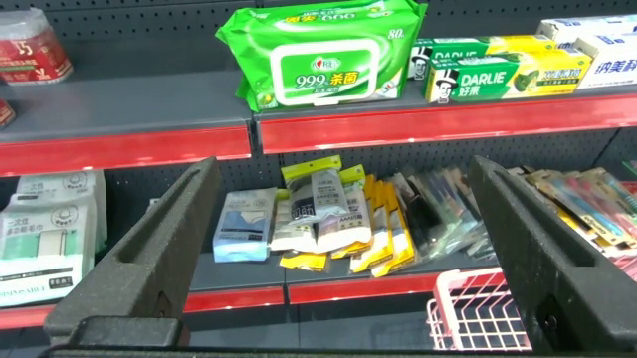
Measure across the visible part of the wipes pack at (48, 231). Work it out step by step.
True size ≈ 21.5 cm
Opposite edges: (48, 193), (48, 299)
Apparent size = 299 − 193 = 106 px
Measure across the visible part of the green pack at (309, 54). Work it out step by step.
True size ≈ 18.2 cm
Opposite edges: (237, 60), (411, 47)
Apparent size = √((411 − 237)² + (60 − 47)²) = 174 px
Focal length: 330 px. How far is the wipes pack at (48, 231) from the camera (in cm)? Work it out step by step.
Depth = focal length × true size / apparent size = 330 × 21.5 / 106 = 66.9 cm
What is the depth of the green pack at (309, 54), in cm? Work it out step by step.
Depth = focal length × true size / apparent size = 330 × 18.2 / 174 = 34.5 cm
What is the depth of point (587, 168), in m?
0.885
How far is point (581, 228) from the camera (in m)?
0.694
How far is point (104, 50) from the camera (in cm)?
54.0
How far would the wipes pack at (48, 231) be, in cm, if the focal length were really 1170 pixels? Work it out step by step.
Depth = focal length × true size / apparent size = 1170 × 21.5 / 106 = 237.3 cm
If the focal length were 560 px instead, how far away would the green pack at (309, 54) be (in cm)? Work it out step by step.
Depth = focal length × true size / apparent size = 560 × 18.2 / 174 = 58.6 cm
